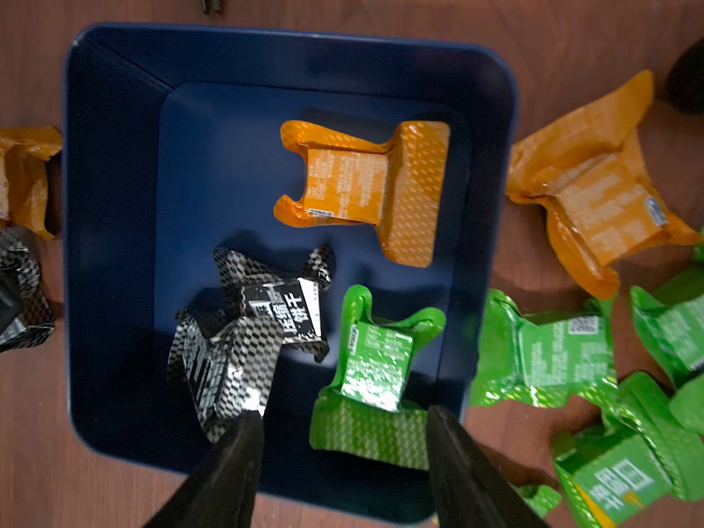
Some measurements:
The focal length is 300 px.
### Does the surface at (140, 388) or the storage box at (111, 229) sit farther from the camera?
The surface at (140, 388).

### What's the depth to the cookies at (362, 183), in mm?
The cookies at (362, 183) sits about 153 mm away.

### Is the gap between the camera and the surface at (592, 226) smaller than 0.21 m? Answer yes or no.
yes

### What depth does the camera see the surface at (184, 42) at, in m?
0.129 m.

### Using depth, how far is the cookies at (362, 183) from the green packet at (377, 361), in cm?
roughly 8.8 cm

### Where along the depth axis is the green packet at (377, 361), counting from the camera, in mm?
That's 160 mm.

